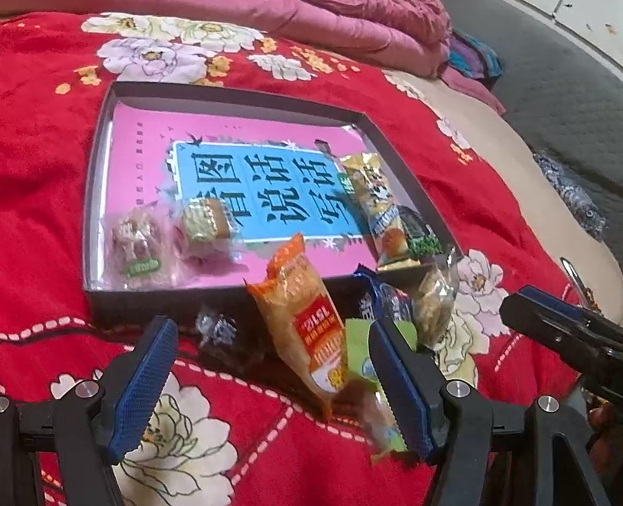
Looking through the camera, the point at (x=227, y=453) is about 14.4cm away.
The z-distance from the camera to the point at (x=173, y=168) is 24.9cm.
Along the camera's viewing axis, the point at (x=367, y=61) is 78.1cm out.
The estimated depth of the point at (x=56, y=229) from the camera is 17.1cm.
The point at (x=492, y=44) appears at a camera distance of 134.6cm.
The picture puts the point at (x=182, y=193) at a depth of 23.7cm.
Straight-line distance, the point at (x=227, y=453) to the point at (x=382, y=164): 33.1cm.
The distance from the camera to the point at (x=382, y=164) is 37.2cm.
